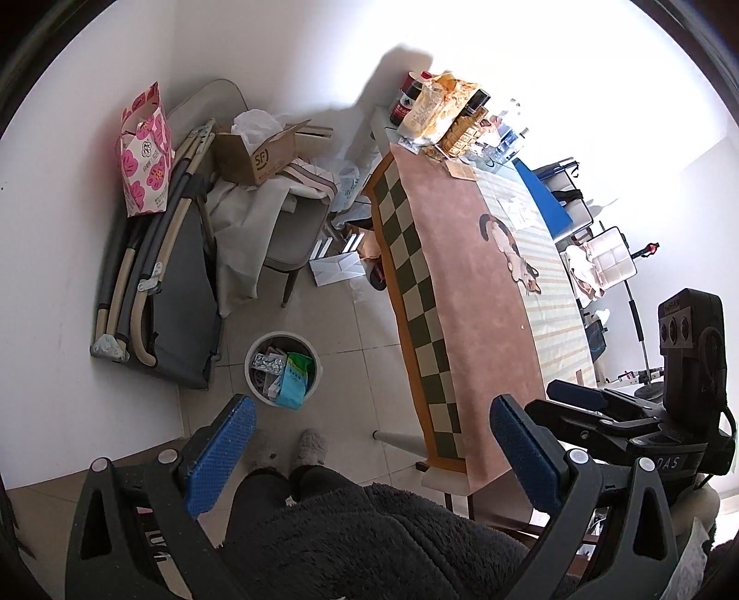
Any idea how far the spot at pixel [538, 442] is from the spot at pixel [264, 313] (mm)?

1180mm

Any idea how far the spot at pixel [455, 173] is from the spot at pixel [472, 226] (mm)?

205mm

Any idea how far the spot at pixel [223, 383] is from the spot at pixel [533, 284] (mm)?

1159mm

Quick one: depth of the spot at pixel [538, 442] (mm)?

76mm

Let me know how far beyond the spot at pixel [275, 262] the spot at pixel [223, 383] sits along the viewing direction. Answer in mm.

191mm

Distance of the spot at pixel [455, 173] from the lens (mm)?

784mm

